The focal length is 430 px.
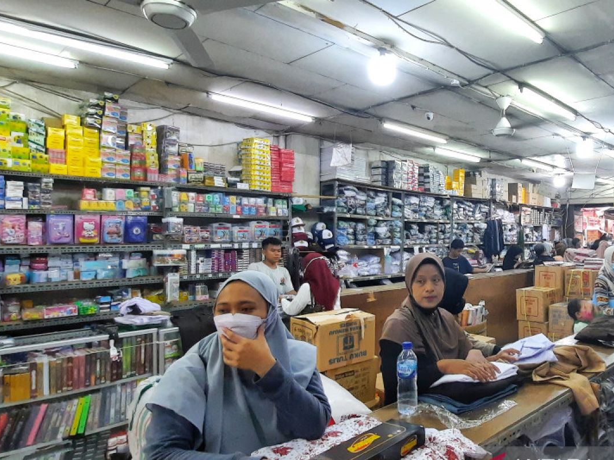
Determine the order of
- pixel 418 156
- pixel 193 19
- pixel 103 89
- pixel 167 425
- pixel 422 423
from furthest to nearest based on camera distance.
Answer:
pixel 418 156 > pixel 103 89 > pixel 193 19 > pixel 422 423 > pixel 167 425

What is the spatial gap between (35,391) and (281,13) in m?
3.29

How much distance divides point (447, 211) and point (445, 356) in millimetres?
7946

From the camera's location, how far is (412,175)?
8.65 m

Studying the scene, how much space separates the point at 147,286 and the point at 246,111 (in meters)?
2.68

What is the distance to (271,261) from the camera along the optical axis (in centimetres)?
543

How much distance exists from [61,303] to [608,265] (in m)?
5.84

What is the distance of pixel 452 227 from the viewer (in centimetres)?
988

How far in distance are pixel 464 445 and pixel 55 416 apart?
274cm

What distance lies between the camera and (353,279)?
7.37 metres

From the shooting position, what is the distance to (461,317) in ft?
17.5

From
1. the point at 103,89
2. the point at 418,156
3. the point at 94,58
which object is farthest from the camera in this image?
the point at 418,156

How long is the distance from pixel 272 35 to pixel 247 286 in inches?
121

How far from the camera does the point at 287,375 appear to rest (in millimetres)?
1364

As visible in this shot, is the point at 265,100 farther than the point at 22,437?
Yes

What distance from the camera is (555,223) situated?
14.8 meters

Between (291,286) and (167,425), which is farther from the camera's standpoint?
(291,286)

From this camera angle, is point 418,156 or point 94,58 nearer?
point 94,58

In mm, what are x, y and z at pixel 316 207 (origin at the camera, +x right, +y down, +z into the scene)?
(155, -383, 7386)

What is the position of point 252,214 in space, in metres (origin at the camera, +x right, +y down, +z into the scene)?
(-0.76, -0.21, 5.93)

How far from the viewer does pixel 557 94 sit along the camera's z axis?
5.69 meters

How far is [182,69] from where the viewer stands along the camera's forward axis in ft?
14.7

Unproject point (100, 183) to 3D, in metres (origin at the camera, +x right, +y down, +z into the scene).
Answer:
(-2.41, -0.54, 4.91)
